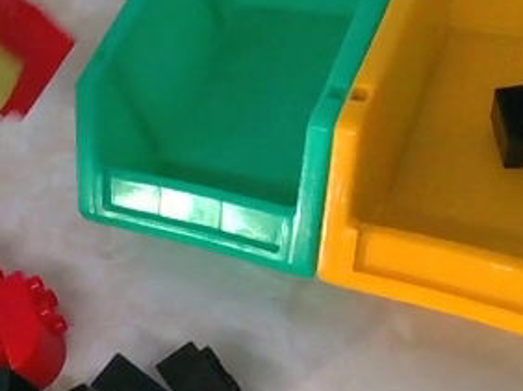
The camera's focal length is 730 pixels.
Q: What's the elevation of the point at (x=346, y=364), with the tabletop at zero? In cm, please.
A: 0.0 cm
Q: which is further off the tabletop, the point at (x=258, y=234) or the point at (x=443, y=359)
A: the point at (x=258, y=234)
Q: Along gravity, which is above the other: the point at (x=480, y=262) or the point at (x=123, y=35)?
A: the point at (x=123, y=35)
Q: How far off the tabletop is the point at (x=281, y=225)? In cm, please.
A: 4.5 cm
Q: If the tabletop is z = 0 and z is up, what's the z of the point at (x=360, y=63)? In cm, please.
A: 7.9 cm
